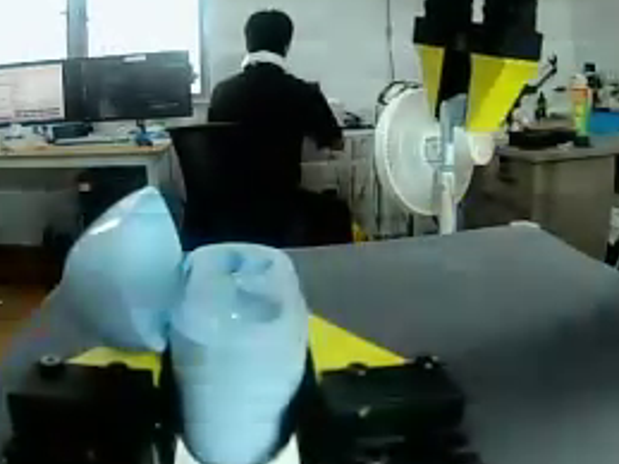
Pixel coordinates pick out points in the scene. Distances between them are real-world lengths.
Euclidean point column 32, row 17–point column 132, row 70 ... 0.96 m
point column 297, row 237 vs point column 560, row 53 nearer ... Point column 297, row 237
real distance point column 560, row 53 to point column 297, row 237 ... 2.24 m
nearer of point column 32, row 17 and point column 56, row 161 ... Point column 56, row 161
point column 498, row 39 depth ... 0.18 m
point column 132, row 70 camera range ... 2.34 m
point column 553, row 326 z-depth ... 0.45 m
